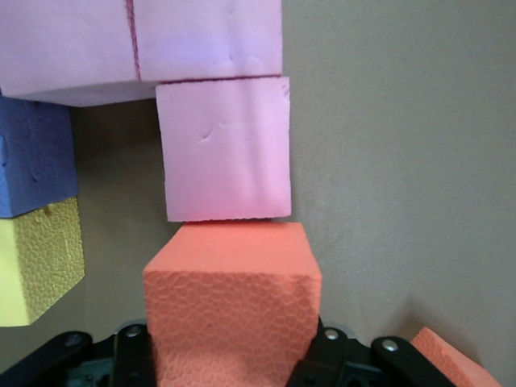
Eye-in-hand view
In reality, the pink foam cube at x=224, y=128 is 5.6 centimeters wide.
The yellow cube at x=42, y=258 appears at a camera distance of 17.2 centimeters.
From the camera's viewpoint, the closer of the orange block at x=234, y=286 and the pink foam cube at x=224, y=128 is the orange block.
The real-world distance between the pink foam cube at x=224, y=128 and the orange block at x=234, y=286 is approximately 6.9 centimeters.
